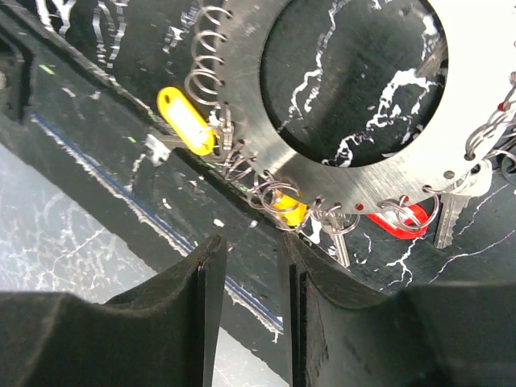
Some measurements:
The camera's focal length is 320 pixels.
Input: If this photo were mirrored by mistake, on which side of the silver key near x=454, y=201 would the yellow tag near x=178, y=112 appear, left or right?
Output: Right.
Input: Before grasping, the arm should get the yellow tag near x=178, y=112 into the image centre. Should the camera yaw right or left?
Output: Left.
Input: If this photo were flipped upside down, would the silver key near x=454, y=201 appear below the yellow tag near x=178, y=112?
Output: No.
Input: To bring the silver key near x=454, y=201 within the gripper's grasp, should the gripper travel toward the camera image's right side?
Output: Yes.
